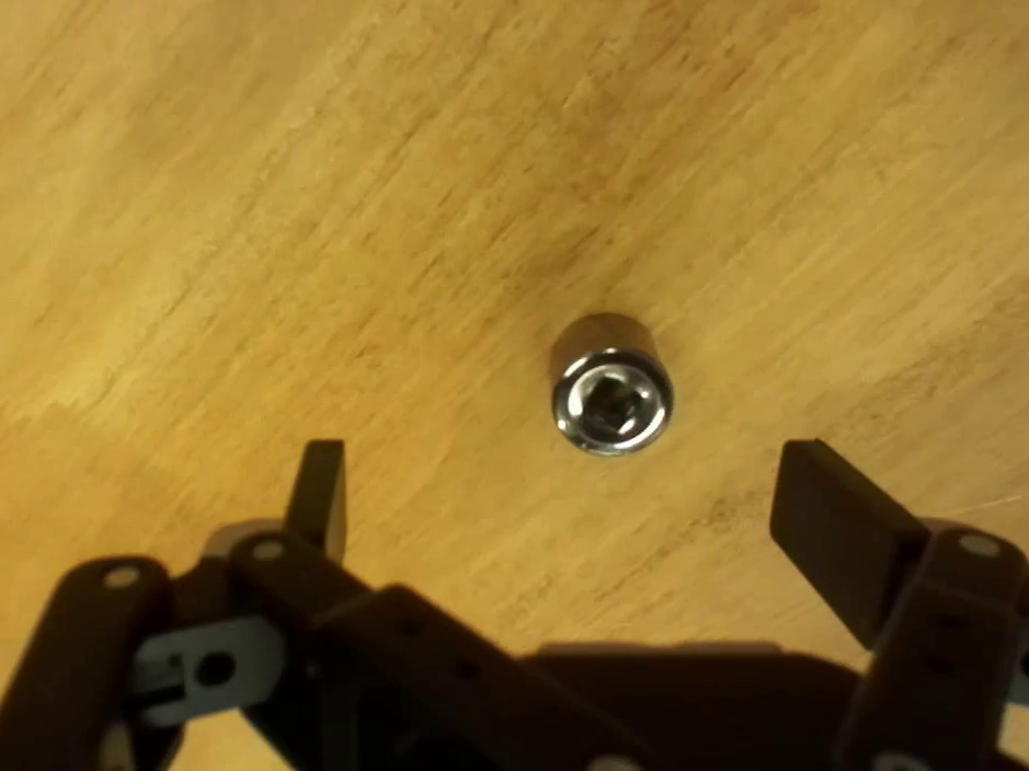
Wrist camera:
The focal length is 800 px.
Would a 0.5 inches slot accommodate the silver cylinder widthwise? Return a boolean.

False

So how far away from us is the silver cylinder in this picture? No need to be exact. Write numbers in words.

Seven inches.

